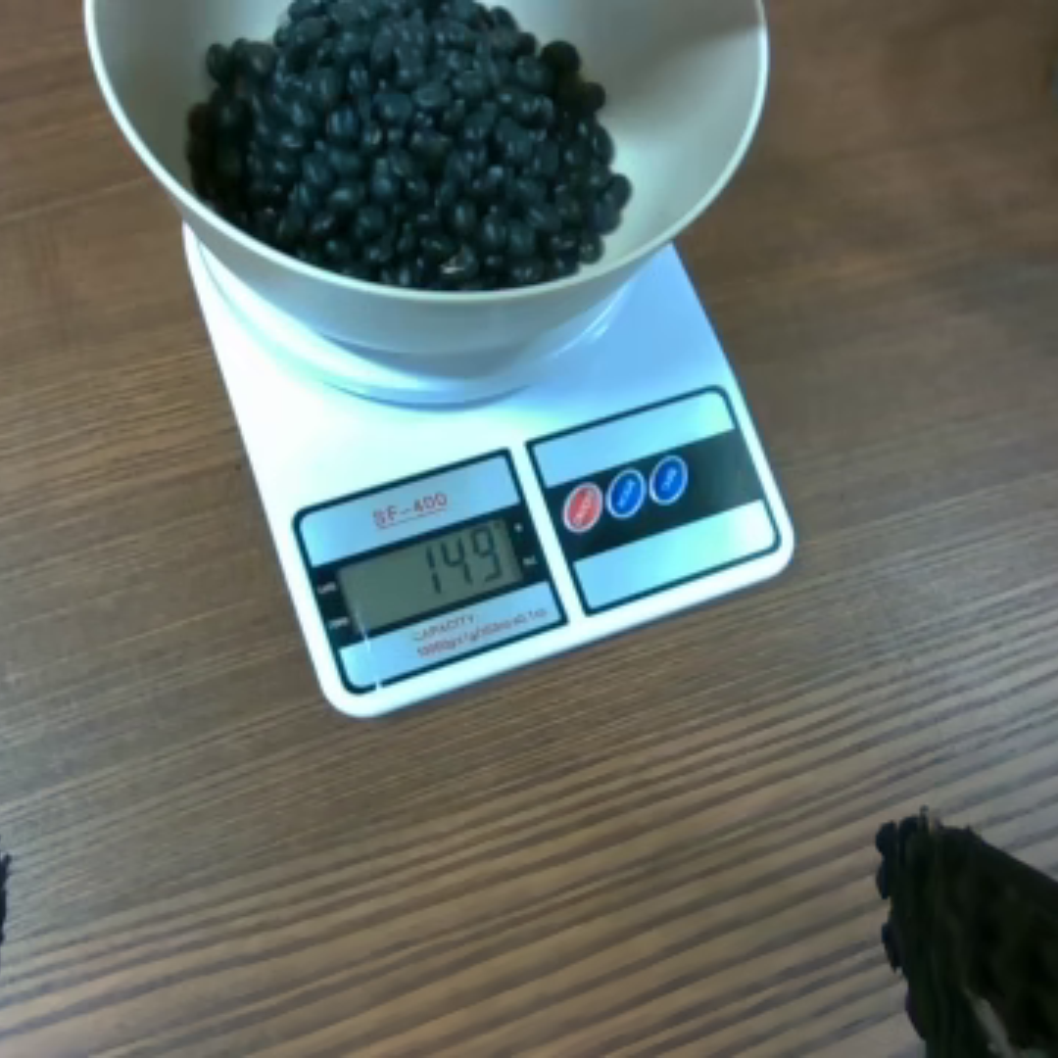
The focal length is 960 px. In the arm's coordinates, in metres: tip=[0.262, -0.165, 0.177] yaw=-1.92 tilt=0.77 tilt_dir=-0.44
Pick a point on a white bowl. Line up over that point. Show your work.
White bowl: at (677, 57)
Going straight down, the gripper lands at: (403, 847)
Offset right in the image ≈ 0.070 m
Offset up in the image ≈ 0.219 m
Image right, in the arm's axes = (cos(yaw), sin(yaw)) = (cos(-1.92), sin(-1.92)) = (-0.342, -0.940)
Image up, in the arm's axes = (-sin(yaw), cos(yaw)) = (0.940, -0.342)
Move = offset right × image right + offset up × image up = 0.070 × (-0.342, -0.940) + 0.219 × (0.940, -0.342) = (0.182, -0.141) m
Target = tip + move = (0.262, -0.165) + (0.182, -0.141) = (0.444, -0.306) m
Distance to move = √(0.182² + (-0.141)²) = 0.230 m
Lined up already (within 0.02 m)? 0.230 ≥ 0.02, so no
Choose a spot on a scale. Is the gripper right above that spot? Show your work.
Scale: at (518, 501)
Going straight down, the gripper lands at: (403, 847)
Offset right in the image ≈ 0.031 m
Offset up in the image ≈ 0.100 m
Image right, in the arm's axes = (cos(yaw), sin(yaw)) = (cos(-1.92), sin(-1.92)) = (-0.342, -0.940)
Image up, in the arm's axes = (-sin(yaw), cos(yaw)) = (0.940, -0.342)
Move = offset right × image right + offset up × image up = 0.031 × (-0.342, -0.940) + 0.100 × (0.940, -0.342) = (0.083, -0.063) m
Target = tip + move = (0.262, -0.165) + (0.083, -0.063) = (0.345, -0.228) m
Distance to move = √(0.083² + (-0.063)²) = 0.104 m
Lined up (within 0.02 m)? 0.104 ≥ 0.02, so no
